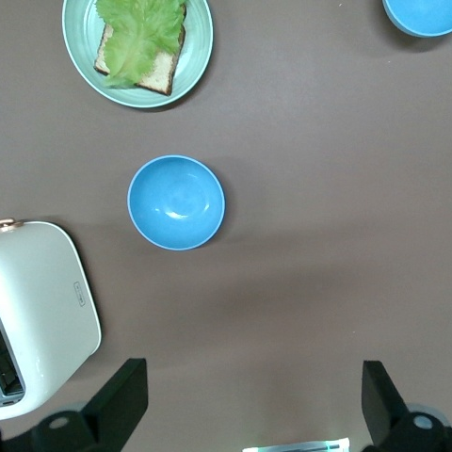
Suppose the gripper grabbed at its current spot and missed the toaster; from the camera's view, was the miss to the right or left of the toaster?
right

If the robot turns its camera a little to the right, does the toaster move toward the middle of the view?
no

